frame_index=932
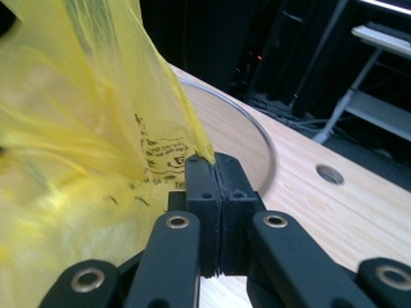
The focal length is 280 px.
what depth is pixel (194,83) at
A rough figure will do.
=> Close to 64 centimeters.
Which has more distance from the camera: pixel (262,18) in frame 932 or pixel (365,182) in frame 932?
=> Pixel (262,18) in frame 932 is deeper.
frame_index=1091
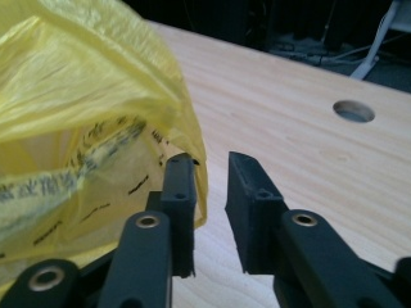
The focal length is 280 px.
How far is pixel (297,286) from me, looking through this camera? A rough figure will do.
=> 7 centimeters from the camera.
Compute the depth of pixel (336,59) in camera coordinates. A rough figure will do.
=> I'd estimate 186 centimeters.
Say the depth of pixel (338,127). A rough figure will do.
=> About 35 centimeters.
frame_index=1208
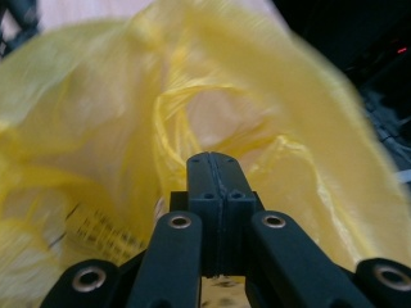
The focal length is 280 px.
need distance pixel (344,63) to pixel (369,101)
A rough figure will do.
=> I'd say 58 centimeters.
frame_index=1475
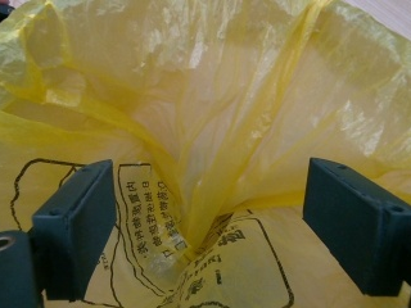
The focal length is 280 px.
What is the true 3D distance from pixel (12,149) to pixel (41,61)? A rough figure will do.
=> I'd say 4 centimeters.
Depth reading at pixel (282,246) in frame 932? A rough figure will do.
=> Somewhere near 6 centimeters.
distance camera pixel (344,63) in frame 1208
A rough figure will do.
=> I'd say 150 centimeters.
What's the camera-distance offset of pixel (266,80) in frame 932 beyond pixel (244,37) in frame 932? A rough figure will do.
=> Just about 66 centimeters.
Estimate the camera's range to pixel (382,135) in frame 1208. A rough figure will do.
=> About 180 centimeters.
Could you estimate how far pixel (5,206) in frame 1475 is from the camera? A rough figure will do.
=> Depth: 9 centimeters.
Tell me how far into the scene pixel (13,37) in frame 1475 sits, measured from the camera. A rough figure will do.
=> 9 centimeters or so.
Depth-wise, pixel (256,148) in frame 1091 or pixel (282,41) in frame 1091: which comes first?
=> Pixel (256,148) in frame 1091, by the look of it.
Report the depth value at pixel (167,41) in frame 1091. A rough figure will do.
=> Approximately 52 centimeters.
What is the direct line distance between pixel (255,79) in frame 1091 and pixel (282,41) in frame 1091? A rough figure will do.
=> It's about 182 centimeters.
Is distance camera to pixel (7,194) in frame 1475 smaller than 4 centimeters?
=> no
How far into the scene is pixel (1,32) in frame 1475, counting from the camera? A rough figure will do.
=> It's 9 centimeters away.
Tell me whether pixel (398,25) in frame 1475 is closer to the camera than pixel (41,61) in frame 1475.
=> no
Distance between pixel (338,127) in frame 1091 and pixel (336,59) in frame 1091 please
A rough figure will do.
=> Around 176 centimeters, point to point.
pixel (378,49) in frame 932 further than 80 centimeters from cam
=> yes
